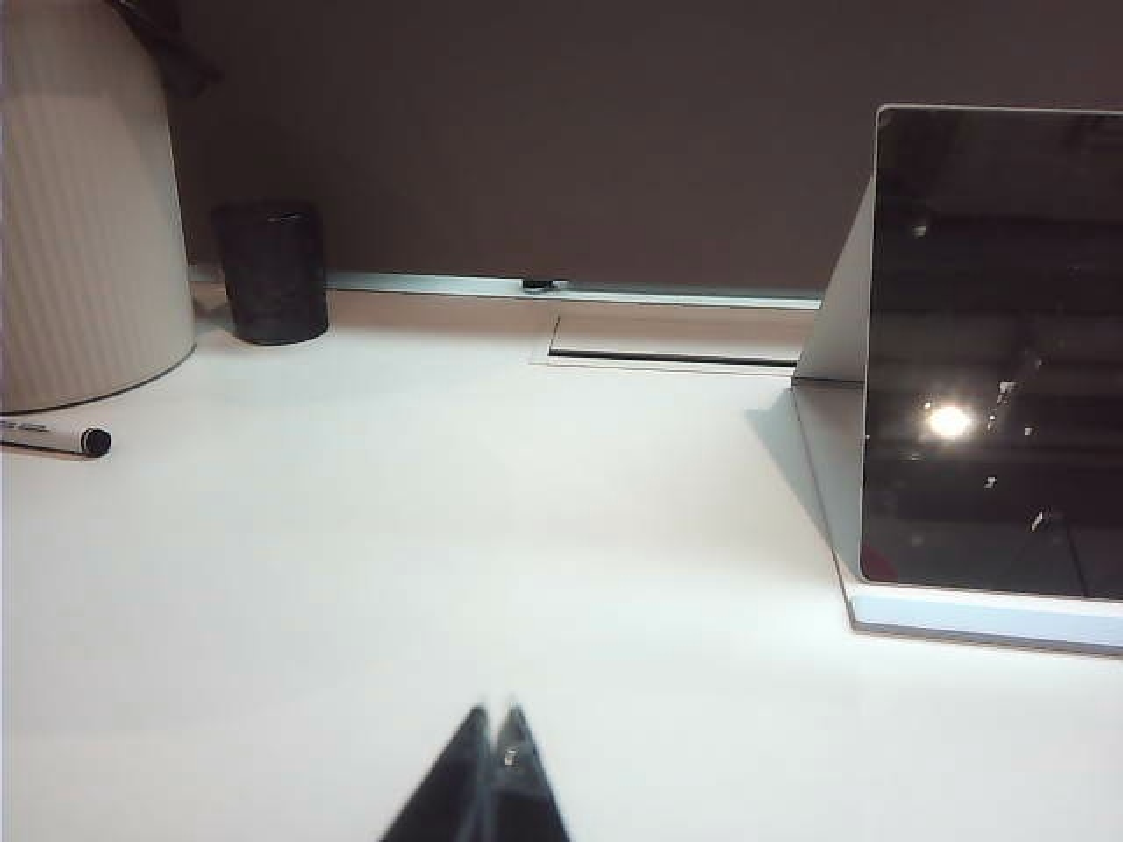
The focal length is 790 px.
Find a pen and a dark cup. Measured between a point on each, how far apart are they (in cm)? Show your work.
Pen: pixel (28, 434), depth: about 47.4 cm
Dark cup: pixel (271, 241), depth: about 60.5 cm
Gap in the image plane: about 17.2 cm
Depth gap = 60.5 - 47.4 = 13.1 cm
Total distance = sqrt(gap in the image plane^2 + depth gap^2) = sqrt(17.2^2 + 13.1^2) = 21.6 cm
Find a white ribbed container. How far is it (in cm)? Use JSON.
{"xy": [95, 306], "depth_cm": 51.7}
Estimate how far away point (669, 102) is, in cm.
64.8
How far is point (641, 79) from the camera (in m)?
0.64
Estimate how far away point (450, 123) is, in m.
0.67
